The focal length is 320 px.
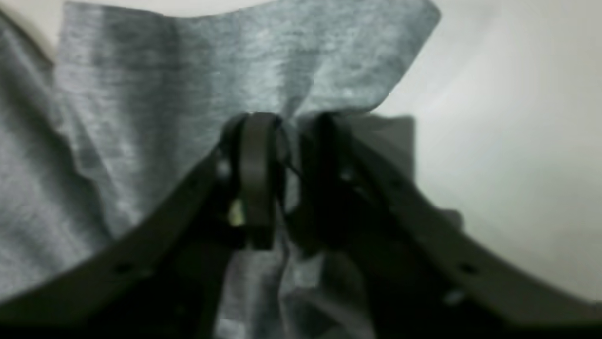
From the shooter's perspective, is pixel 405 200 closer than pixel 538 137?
Yes

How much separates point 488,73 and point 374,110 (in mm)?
39

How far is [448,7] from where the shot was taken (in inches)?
4.02

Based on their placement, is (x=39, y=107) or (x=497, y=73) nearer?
(x=497, y=73)

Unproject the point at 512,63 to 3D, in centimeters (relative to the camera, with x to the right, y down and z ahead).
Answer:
(6.9, -3.5, 10.0)

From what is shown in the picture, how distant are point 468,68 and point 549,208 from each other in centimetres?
5.5

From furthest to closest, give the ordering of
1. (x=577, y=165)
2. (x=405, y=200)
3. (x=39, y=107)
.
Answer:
1. (x=39, y=107)
2. (x=577, y=165)
3. (x=405, y=200)

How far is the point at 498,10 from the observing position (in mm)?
98

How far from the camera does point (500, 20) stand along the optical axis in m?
0.099

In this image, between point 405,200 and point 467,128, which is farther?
point 467,128

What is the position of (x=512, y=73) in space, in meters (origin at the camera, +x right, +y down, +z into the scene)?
(0.069, -0.031, 0.101)

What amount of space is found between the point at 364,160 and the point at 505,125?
0.180ft

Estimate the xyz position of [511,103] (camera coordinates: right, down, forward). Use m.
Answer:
(0.070, -0.022, 0.102)

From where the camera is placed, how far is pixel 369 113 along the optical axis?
108 mm

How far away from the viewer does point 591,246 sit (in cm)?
10.5

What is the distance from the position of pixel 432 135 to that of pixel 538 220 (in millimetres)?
46

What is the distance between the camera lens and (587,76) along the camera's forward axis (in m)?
0.095

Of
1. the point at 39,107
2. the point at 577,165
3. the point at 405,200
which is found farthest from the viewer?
the point at 39,107

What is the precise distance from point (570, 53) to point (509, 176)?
42mm

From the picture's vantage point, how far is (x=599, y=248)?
0.342 ft

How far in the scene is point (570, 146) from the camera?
0.100 metres

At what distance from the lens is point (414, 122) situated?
11.2 cm

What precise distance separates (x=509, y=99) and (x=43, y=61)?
0.627 ft
